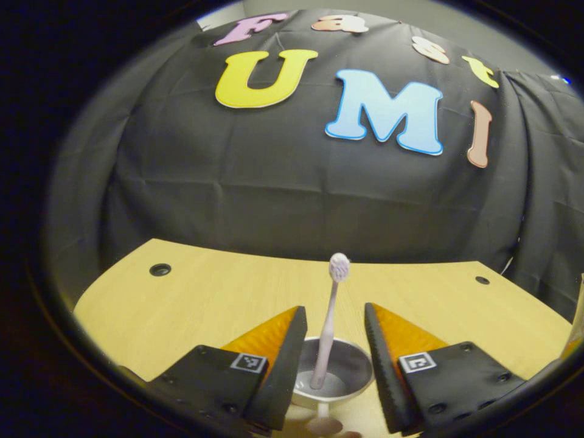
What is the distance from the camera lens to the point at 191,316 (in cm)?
24.8

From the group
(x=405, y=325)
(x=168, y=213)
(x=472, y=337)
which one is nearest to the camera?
(x=405, y=325)

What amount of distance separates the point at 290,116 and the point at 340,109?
149 millimetres

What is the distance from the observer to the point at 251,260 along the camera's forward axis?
468 mm

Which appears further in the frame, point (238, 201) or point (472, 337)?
point (238, 201)

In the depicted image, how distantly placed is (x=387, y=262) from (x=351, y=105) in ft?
1.944

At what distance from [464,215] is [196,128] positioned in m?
1.005

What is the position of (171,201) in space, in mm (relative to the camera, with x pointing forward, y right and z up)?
(597, -434, 71)

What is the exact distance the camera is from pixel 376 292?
0.348 metres

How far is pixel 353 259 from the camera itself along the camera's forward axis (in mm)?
593

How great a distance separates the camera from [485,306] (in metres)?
0.223

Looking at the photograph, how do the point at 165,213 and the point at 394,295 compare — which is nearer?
the point at 394,295

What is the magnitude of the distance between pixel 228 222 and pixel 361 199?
16.37 inches

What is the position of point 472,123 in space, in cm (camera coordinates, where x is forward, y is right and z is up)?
(39.5, 63.7, 43.1)

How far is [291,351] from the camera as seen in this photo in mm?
76

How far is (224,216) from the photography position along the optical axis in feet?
1.943

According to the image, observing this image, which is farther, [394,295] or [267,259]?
[267,259]

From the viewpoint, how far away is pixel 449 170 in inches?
18.40

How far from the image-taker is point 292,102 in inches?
18.98

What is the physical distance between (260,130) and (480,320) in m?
0.771

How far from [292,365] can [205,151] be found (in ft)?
2.088

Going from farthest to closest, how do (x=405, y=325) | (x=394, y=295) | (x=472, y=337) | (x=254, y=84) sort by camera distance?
(x=254, y=84) → (x=394, y=295) → (x=472, y=337) → (x=405, y=325)

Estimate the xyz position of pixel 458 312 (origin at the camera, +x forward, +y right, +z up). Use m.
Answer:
(0.236, 0.319, -0.218)
